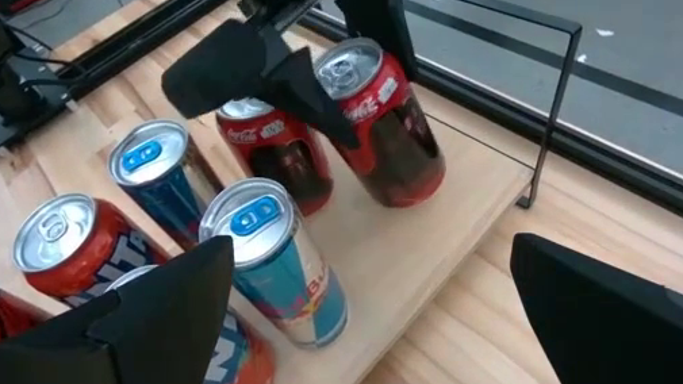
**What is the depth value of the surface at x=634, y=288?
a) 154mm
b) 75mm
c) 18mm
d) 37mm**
b

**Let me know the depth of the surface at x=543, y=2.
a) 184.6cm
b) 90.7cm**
a

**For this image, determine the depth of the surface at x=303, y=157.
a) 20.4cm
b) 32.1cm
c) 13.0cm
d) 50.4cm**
b

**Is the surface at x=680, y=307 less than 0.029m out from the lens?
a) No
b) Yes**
a

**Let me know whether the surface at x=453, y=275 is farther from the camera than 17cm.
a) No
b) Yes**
b

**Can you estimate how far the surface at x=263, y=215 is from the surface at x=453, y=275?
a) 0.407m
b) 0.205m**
b

